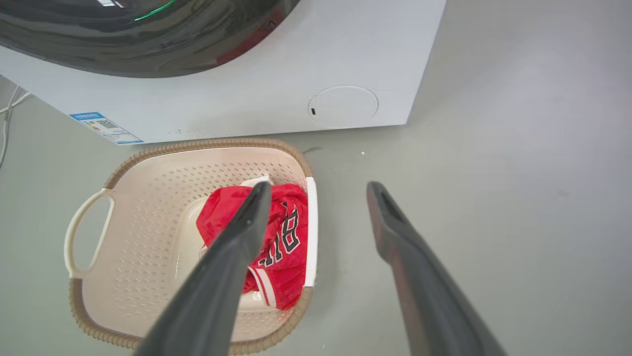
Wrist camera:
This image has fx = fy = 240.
camera range to the spot at pixel (x=321, y=84) (mm) ... 369
camera range to the spot at pixel (x=516, y=311) (mm) ... 330
camera range to the spot at pixel (x=399, y=91) (mm) ... 379
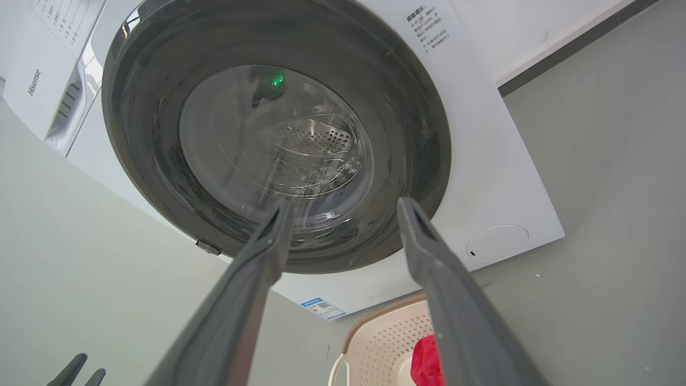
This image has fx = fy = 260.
camera range to the spot at pixel (x=215, y=357) (mm) ... 61
camera range to the spot at pixel (x=237, y=127) (mm) ... 430
camera range to the spot at pixel (x=280, y=126) (mm) ... 433
